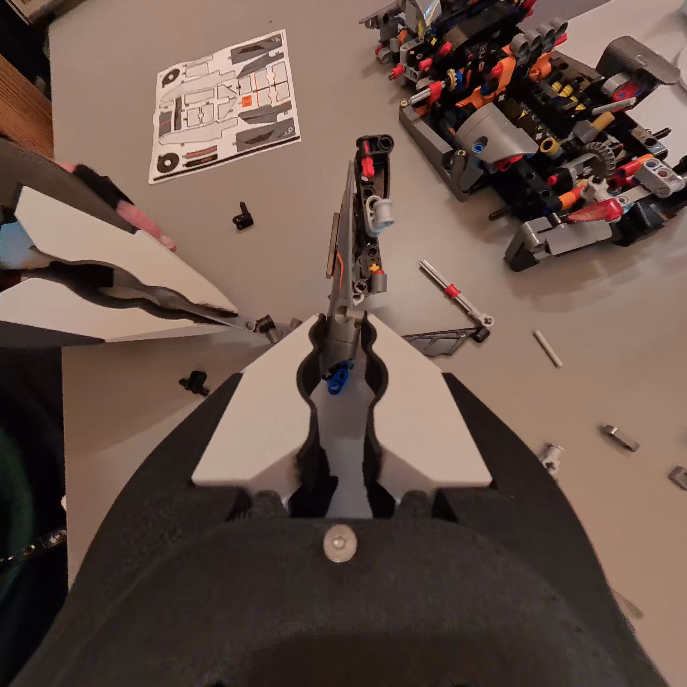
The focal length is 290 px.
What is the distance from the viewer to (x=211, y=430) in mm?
74

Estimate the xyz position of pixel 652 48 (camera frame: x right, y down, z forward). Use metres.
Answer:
(0.229, -0.218, 0.213)

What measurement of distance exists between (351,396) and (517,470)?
0.125 m

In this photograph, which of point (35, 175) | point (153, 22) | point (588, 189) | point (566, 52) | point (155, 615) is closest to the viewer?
point (155, 615)

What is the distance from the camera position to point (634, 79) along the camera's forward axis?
16.6cm

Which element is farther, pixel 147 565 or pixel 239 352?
pixel 239 352

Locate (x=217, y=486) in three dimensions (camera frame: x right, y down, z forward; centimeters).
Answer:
(-2.7, 3.1, 6.2)

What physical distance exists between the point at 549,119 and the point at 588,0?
6.97 inches

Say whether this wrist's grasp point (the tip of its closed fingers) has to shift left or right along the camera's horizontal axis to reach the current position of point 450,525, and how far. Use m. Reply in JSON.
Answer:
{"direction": "right", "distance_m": 0.019}

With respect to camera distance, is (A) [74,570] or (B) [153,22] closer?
(A) [74,570]

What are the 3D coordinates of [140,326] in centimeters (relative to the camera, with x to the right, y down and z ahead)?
(-11.1, -0.9, 15.7)

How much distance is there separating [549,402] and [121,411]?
28.5 centimetres

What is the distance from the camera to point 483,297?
0.189 m

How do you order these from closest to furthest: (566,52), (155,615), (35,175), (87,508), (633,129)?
(155,615)
(35,175)
(633,129)
(87,508)
(566,52)

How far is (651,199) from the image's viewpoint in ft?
0.533

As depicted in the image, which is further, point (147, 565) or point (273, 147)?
point (273, 147)

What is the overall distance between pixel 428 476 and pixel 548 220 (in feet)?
0.561

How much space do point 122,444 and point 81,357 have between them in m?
0.085

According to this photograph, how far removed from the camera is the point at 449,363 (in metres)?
0.181

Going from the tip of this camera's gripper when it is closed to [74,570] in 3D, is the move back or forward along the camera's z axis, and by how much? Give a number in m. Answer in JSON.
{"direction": "forward", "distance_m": 0.032}

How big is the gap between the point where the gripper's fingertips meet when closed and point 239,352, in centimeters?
9.7

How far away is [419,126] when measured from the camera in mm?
222

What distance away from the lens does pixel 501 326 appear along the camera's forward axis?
7.14 inches

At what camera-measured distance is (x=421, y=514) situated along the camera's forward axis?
0.057 m

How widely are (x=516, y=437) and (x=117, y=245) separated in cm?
18.4

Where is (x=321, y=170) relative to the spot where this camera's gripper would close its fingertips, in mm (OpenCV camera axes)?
(-19, -131, 90)

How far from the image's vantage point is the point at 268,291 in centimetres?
21.9
